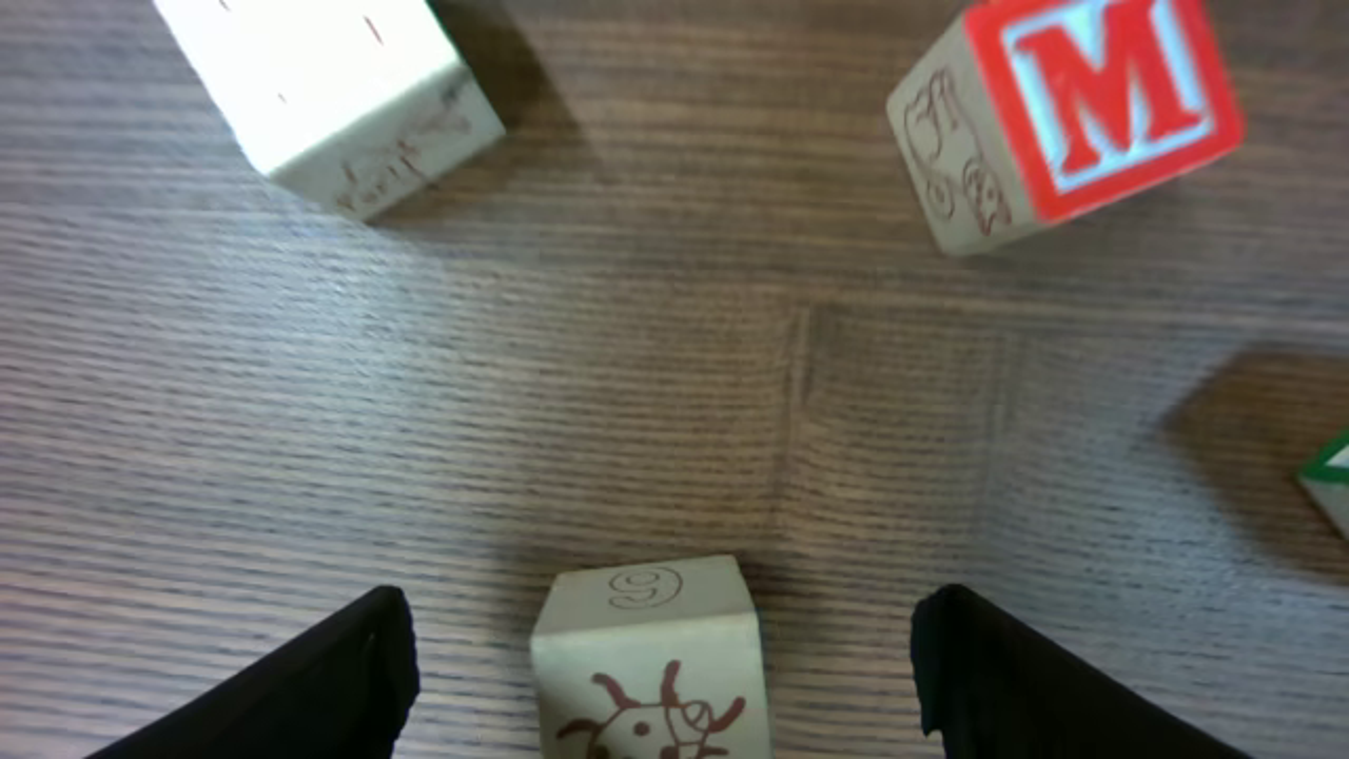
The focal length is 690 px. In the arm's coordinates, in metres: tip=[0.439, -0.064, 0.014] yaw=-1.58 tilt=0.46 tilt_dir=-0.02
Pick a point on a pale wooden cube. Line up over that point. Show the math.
Pale wooden cube: at (643, 644)
Going straight down, the gripper lands at: (669, 623)
Gap right in the picture: about -0.003 m
Gap up in the picture: about -0.001 m
Picture right, in the arm's axes = (cos(yaw), sin(yaw)) = (cos(-1.58), sin(-1.58)) = (-0.009, -1.000)
Picture up, in the arm's axes = (-sin(yaw), cos(yaw)) = (1.000, -0.009)
Move = gap right * picture right + gap up * picture up = -0.003 * (-0.009, -1.000) + (-0.001) * (1.000, -0.009) = (-0.001, 0.003) m
Goal = tip + move = (0.439, -0.064) + (-0.001, 0.003) = (0.438, -0.061) m
Length of the move = sqrt((-0.001)^2 + 0.003^2) = 0.003 m
Lined up before the move (within 0.02 m)? 0.003 < 0.02, so yes
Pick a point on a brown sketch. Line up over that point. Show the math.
Brown sketch: at (943, 146)
Going straight down, the gripper lands at: (669, 623)
Gap right in the picture: about 0.041 m
Gap up in the picture: about 0.069 m
Picture right, in the arm's axes = (cos(yaw), sin(yaw)) = (cos(-1.58), sin(-1.58)) = (-0.009, -1.000)
Picture up, in the arm's axes = (-sin(yaw), cos(yaw)) = (1.000, -0.009)
Move = gap right * picture right + gap up * picture up = 0.041 * (-0.009, -1.000) + 0.069 * (1.000, -0.009) = (0.069, -0.042) m
Goal = tip + move = (0.439, -0.064) + (0.069, -0.042) = (0.508, -0.106) m
Length of the move = sqrt(0.069^2 + (-0.042)^2) = 0.081 m
Lined up before the move (within 0.02 m)? 0.081 >= 0.02, so no
